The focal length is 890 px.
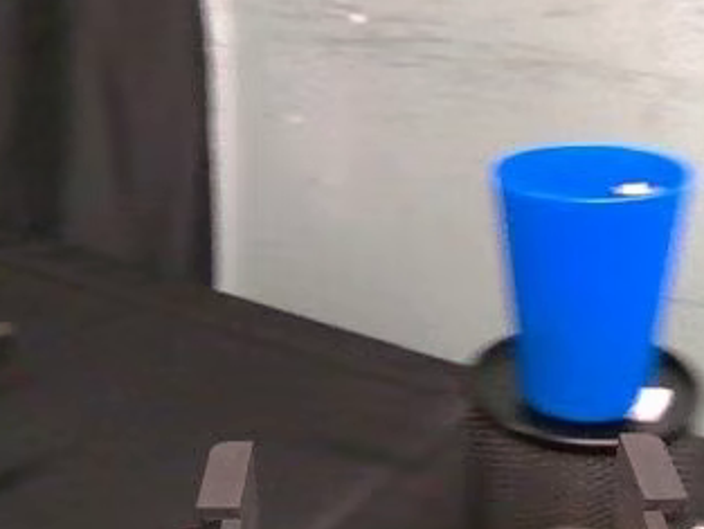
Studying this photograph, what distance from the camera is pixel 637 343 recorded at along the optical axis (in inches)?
11.30

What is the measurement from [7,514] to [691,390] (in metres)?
0.307

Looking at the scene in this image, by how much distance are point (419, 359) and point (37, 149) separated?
537 millimetres

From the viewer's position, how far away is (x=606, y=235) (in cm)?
26.3

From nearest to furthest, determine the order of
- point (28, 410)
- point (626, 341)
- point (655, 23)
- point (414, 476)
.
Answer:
point (626, 341), point (414, 476), point (28, 410), point (655, 23)

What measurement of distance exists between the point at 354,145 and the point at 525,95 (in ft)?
0.688

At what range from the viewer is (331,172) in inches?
38.24

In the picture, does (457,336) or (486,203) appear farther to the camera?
(457,336)

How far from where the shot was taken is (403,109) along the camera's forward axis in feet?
2.915

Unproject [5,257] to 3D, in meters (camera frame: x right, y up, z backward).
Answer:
(-0.295, 0.007, -0.763)

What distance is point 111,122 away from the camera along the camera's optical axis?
958mm

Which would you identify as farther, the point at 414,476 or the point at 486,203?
the point at 486,203

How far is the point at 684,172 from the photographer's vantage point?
28.1 centimetres

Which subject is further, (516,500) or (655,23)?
(655,23)

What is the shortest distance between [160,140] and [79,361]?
0.448m

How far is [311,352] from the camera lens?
0.581 metres

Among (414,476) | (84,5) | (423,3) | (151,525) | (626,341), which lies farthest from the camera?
(84,5)

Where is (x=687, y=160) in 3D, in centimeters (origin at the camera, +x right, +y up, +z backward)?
(28.1, 8.7, -73.2)

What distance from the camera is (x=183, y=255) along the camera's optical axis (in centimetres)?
102.4

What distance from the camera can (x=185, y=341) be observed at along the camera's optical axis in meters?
0.601

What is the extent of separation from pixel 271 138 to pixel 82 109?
209mm

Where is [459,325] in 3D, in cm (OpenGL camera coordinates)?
(11.2, -6.1, -92.7)

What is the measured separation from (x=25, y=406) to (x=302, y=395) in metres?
0.158
